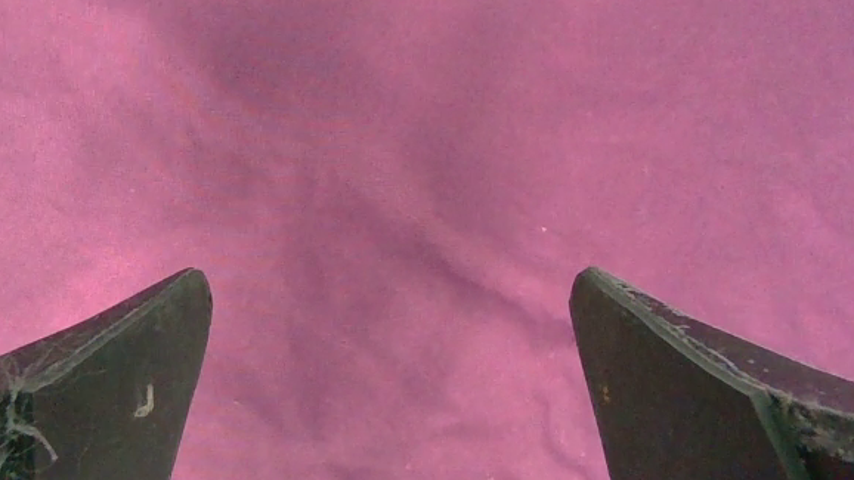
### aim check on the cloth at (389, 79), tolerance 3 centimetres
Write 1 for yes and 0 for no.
0

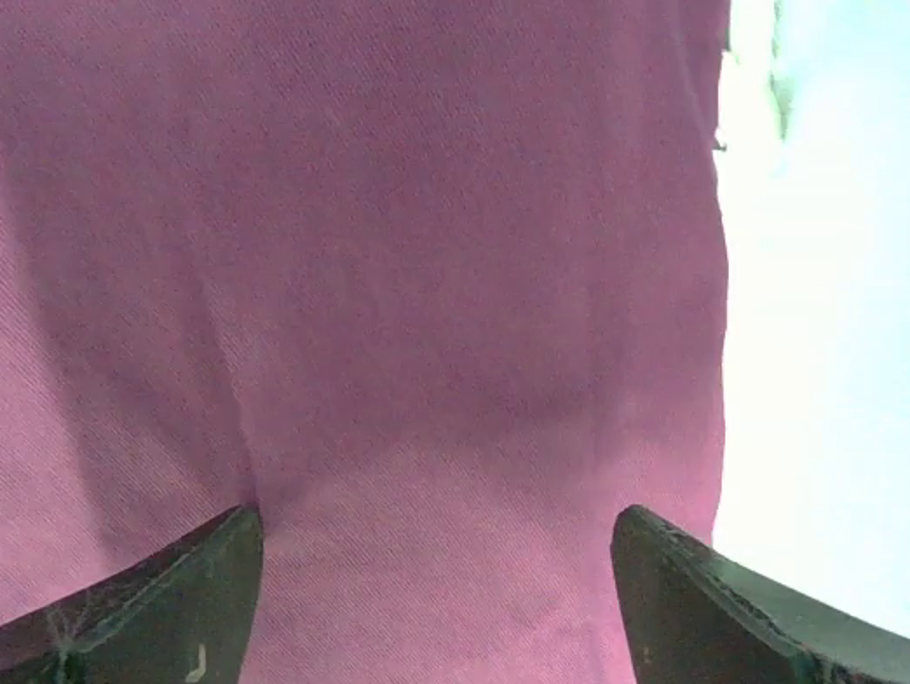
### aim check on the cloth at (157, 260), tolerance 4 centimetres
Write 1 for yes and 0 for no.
0

